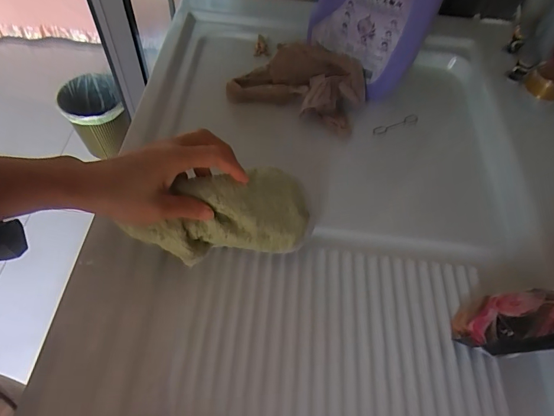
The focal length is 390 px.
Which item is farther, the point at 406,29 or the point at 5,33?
the point at 5,33

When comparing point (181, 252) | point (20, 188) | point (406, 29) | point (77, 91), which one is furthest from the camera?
point (77, 91)

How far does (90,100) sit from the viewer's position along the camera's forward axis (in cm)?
159.1

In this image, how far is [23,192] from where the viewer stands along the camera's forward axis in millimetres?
299

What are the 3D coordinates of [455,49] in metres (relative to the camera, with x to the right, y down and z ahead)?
(0.293, -0.260, 0.634)

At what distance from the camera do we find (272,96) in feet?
1.808

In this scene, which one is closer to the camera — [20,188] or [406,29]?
[20,188]

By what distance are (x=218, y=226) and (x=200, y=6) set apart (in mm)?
507

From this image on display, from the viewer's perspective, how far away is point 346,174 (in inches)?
25.82

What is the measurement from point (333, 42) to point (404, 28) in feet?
0.371

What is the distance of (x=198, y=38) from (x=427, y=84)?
403 millimetres

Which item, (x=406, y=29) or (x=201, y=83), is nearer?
(x=406, y=29)

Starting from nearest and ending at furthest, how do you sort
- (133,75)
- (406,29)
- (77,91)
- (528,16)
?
(406,29)
(528,16)
(133,75)
(77,91)

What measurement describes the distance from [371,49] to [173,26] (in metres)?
0.549

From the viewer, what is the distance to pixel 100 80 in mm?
1496

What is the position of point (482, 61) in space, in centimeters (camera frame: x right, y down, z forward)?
(34.7, -24.8, 65.0)

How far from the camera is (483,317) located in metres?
0.376

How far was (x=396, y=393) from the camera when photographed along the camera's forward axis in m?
0.409

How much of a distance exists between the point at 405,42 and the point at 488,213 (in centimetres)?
51.8

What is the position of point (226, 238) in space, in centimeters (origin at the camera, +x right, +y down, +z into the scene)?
(-5.0, 3.0, 37.9)

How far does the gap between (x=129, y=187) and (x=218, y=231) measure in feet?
0.316

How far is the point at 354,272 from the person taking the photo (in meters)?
0.449

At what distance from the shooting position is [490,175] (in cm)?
78.5
